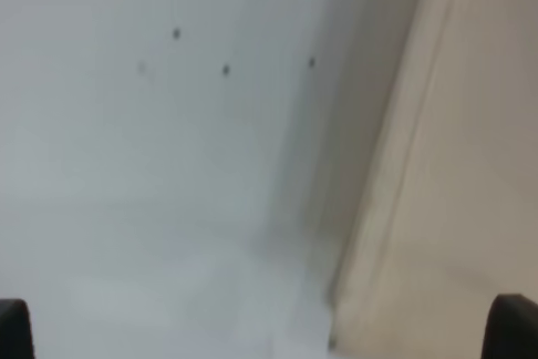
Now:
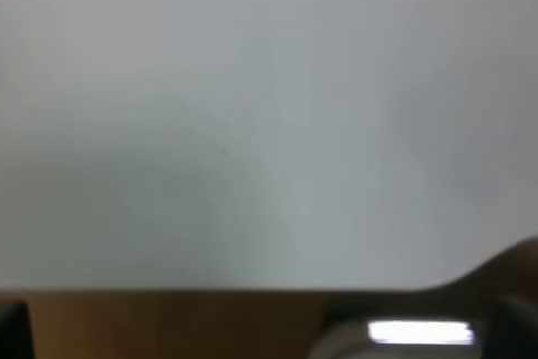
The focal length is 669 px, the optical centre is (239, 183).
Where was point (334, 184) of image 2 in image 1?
out of view
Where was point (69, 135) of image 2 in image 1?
out of view
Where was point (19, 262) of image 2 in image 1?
out of view
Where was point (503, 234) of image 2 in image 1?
out of view
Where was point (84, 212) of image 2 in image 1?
out of view
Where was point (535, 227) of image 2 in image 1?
out of view
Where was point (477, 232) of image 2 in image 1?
out of view
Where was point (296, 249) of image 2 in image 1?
out of view
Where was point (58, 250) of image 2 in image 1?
out of view
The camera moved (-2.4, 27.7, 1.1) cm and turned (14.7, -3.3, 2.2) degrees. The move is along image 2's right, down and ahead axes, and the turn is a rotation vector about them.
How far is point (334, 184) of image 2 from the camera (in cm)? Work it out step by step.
Match in image 1: out of view, so can't triangulate
Depth ≈ 30.7 cm
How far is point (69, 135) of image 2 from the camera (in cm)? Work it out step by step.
Match in image 1: out of view, so can't triangulate
Depth ≈ 31.2 cm
